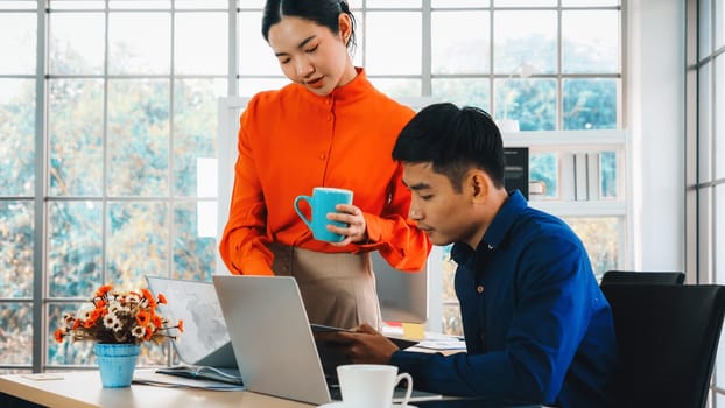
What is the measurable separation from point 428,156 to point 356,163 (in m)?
0.29

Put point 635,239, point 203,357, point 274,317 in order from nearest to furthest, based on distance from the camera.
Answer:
1. point 274,317
2. point 203,357
3. point 635,239

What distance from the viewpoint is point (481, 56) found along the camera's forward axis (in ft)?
17.9

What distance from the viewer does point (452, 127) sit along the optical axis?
1.58 m

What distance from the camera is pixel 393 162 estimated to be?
1813mm

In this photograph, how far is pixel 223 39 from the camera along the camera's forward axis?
5.55 m

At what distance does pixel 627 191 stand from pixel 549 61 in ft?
3.30

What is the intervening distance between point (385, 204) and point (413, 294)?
1.46 ft

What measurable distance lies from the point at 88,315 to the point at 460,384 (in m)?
0.70

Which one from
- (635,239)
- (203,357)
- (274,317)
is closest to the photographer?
(274,317)

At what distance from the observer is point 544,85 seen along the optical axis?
17.8 ft

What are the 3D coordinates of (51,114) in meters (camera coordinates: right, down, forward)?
(-1.99, -0.57, 5.62)

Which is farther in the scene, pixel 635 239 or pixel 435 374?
pixel 635 239

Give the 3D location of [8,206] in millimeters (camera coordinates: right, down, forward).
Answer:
(-2247, 19, 5574)

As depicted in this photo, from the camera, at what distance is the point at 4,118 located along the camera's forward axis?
562cm

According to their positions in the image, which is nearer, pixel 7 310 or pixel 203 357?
pixel 203 357

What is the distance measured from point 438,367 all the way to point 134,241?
4345 millimetres

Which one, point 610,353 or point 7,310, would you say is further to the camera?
point 7,310

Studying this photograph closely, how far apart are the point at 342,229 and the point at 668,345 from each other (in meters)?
0.62

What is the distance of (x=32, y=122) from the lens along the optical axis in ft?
18.4

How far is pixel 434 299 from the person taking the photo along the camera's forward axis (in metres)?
4.96

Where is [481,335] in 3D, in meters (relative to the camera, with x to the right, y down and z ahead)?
(0.23, 0.25, 1.67)

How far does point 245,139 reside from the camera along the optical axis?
75.0 inches
